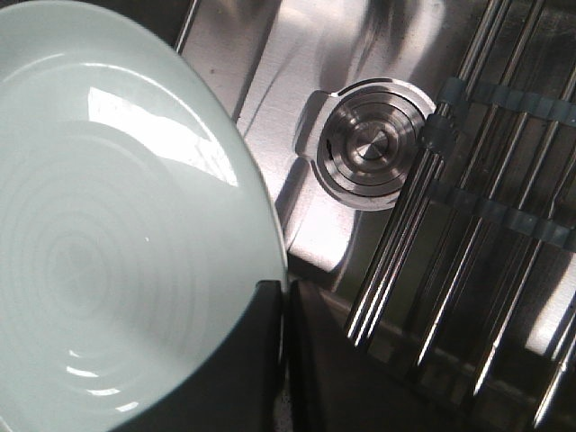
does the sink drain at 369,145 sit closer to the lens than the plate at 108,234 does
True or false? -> False.
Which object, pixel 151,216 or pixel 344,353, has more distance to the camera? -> Pixel 151,216.
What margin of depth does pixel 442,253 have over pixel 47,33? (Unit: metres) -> 0.295 m.
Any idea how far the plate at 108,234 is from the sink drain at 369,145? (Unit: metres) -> 0.357 m.
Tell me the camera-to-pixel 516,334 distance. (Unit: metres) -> 0.388 m.
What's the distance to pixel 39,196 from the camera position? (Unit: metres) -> 0.154 m.
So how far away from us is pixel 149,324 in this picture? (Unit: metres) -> 0.143 m.
